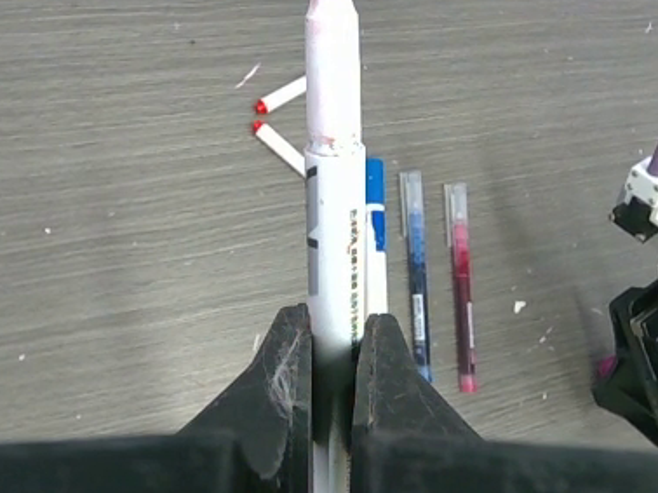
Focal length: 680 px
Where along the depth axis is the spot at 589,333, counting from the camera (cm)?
It's 48.2 centimetres away.

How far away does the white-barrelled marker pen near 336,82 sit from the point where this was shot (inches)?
The camera is 4.0 inches from the white-barrelled marker pen near 336,82.

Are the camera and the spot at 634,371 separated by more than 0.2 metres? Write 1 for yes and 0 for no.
1

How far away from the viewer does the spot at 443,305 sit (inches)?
Roughly 17.9 inches from the viewpoint.

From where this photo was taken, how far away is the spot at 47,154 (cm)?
Roughly 40.4 centimetres.

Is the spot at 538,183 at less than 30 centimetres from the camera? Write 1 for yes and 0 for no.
0

